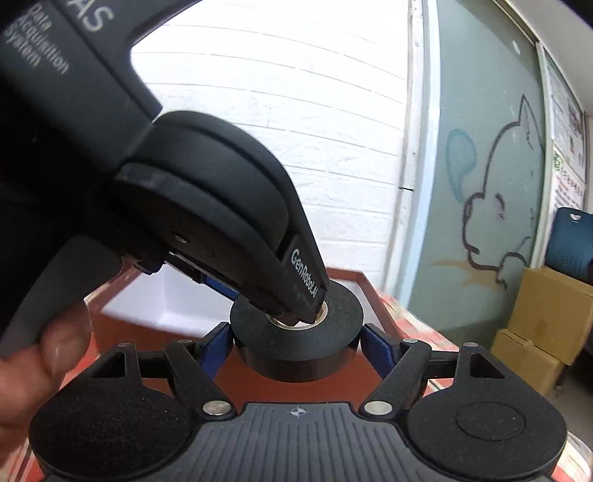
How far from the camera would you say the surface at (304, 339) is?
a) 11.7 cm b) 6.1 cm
a)
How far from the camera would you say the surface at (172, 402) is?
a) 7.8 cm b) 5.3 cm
b)
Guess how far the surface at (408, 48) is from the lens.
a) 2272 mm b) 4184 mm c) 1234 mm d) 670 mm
d)
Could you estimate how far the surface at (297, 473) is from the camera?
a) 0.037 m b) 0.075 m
a)
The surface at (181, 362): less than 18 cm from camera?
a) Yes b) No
a)
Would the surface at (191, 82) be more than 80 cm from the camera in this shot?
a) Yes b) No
b)
